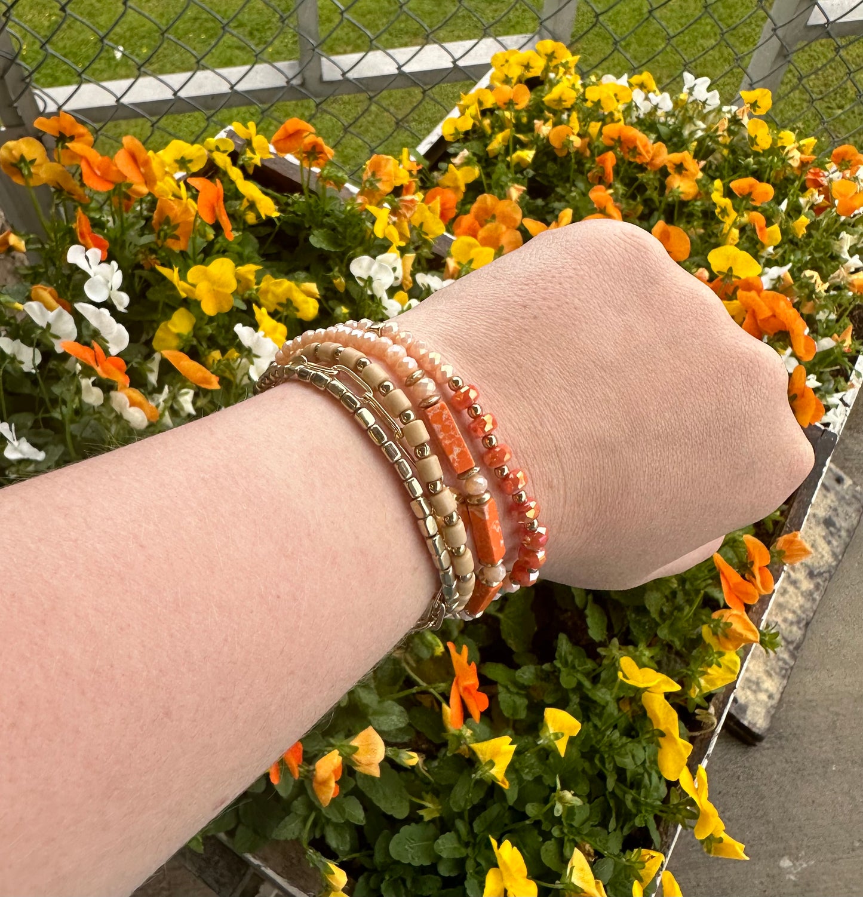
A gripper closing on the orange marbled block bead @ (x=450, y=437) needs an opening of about 0.5 cm.
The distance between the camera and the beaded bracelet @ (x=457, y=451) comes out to 22.3 cm.
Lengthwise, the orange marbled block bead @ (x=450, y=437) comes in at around 1.4 cm.
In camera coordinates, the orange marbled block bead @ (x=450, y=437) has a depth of 22.3 cm.
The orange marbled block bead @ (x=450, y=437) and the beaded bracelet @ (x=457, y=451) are 0.3 cm apart.
